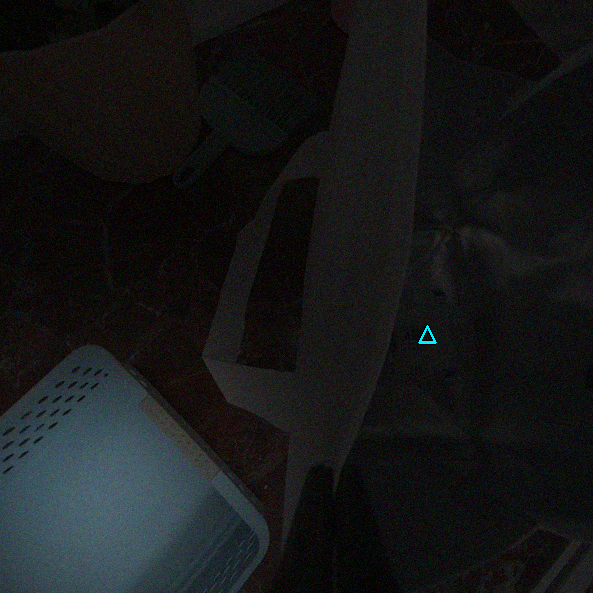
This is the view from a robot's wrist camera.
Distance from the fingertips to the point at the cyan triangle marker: 28 centimetres.
